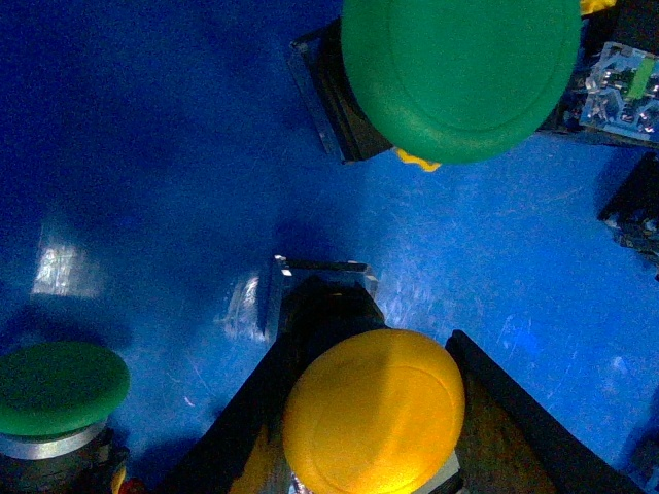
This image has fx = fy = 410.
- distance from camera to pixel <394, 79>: 58 mm
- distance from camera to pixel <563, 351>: 181 mm
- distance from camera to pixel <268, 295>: 144 mm
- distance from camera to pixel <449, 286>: 158 mm
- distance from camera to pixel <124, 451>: 140 mm
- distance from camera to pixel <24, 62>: 112 mm
